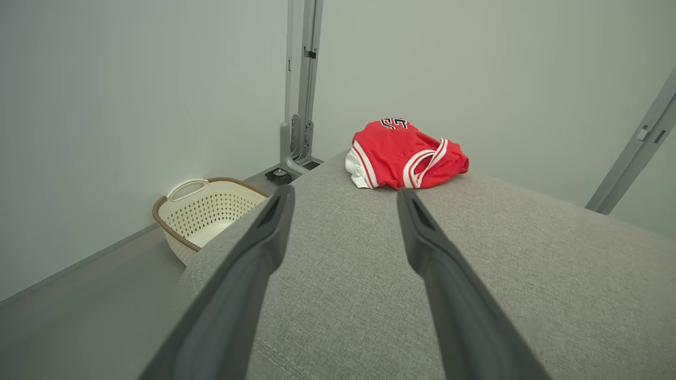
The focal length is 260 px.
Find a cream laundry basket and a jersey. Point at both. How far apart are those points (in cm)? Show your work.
Cream laundry basket: pixel (193, 215), depth ≈ 64.1 cm
Jersey: pixel (397, 157), depth ≈ 40.7 cm
Gap across the image ≈ 46.9 cm
Depth gap = 64.1 - 40.7 = 23.4 cm
Distance = √(gap across the image² + depth gap²) = √(46.9² + 23.4²) = 52.4 cm
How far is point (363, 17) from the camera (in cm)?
67.1
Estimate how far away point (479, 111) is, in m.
0.675
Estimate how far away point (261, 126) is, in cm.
79.7
